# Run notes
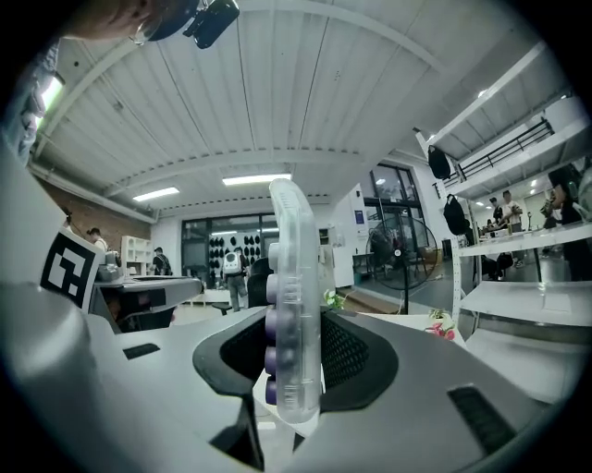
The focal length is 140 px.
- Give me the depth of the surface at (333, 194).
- 3.82 m
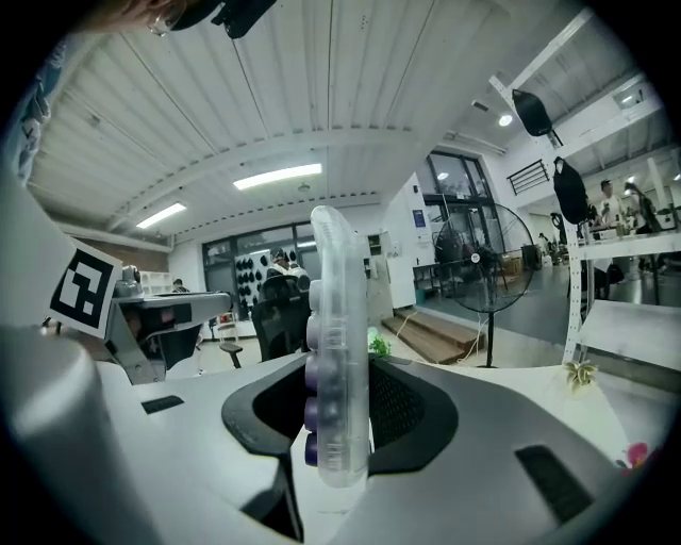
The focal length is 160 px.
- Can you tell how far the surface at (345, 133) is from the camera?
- 1.58 m
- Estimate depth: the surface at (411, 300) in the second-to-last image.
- 1.65 m
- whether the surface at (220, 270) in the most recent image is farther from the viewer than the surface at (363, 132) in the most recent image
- yep
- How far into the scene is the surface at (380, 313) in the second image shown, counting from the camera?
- 3.05 m
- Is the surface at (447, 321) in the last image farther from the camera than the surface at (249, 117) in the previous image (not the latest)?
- yep
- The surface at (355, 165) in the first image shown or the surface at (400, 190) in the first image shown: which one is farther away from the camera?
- the surface at (400, 190) in the first image shown
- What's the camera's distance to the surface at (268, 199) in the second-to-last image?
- 3.86 m
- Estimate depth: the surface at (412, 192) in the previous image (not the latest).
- 5.26 m
